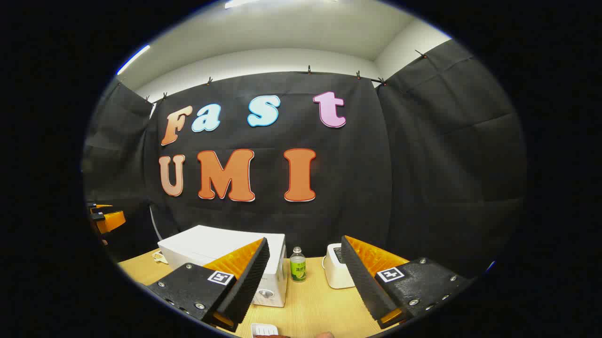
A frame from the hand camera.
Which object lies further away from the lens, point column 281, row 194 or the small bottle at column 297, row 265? Point column 281, row 194.
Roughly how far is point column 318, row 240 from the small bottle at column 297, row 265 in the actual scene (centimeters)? Around 30.3 centimetres.
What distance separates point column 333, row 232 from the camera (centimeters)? Around 75.7 centimetres.
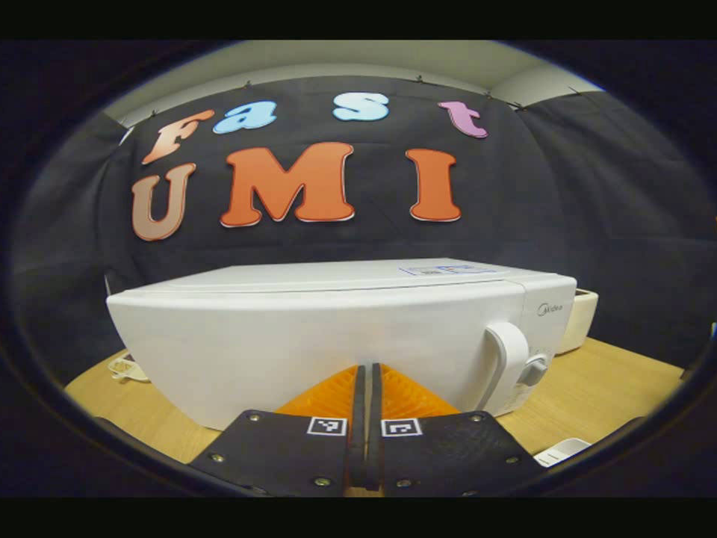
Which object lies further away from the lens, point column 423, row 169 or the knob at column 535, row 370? Point column 423, row 169.
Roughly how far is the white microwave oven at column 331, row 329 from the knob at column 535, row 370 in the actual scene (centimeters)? Around 17.2 centimetres.
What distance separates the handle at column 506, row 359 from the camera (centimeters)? Around 11.7 centimetres.
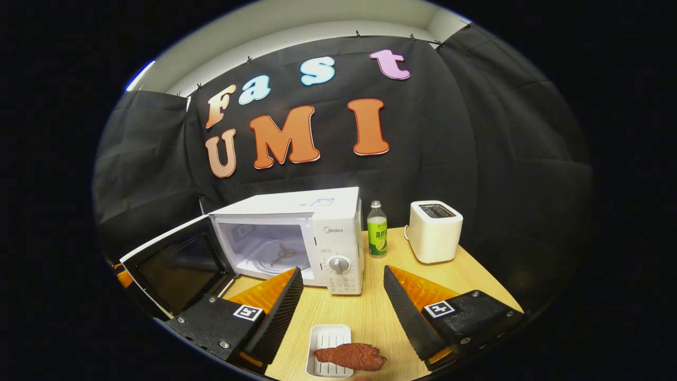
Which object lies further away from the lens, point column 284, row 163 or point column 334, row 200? Point column 284, row 163.
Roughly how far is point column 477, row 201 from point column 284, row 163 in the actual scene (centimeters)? Around 100.1 centimetres.
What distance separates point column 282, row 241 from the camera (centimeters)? Around 61.7 centimetres.
